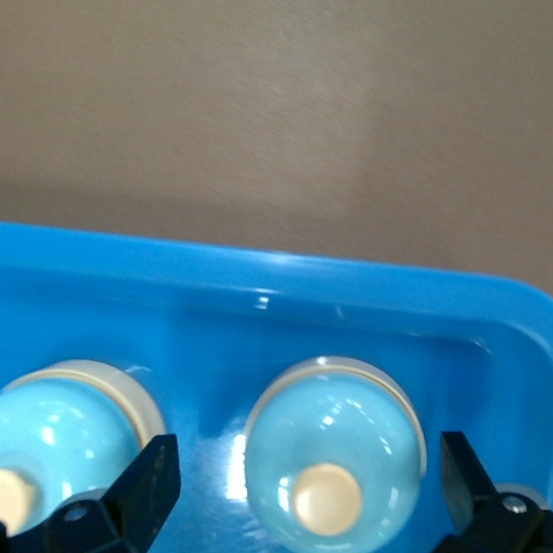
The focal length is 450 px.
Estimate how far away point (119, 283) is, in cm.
14.6
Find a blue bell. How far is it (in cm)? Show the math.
Location: (330, 461)
Edges: (245, 454), (425, 454)
Apparent size = 425 - 245 = 180 px
Actual size ≈ 5.6 cm
Depth = focal length · actual size / apparent size = 450 · 5.6 / 180 = 14.0 cm
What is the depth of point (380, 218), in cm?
17.0
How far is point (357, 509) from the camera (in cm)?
12.6
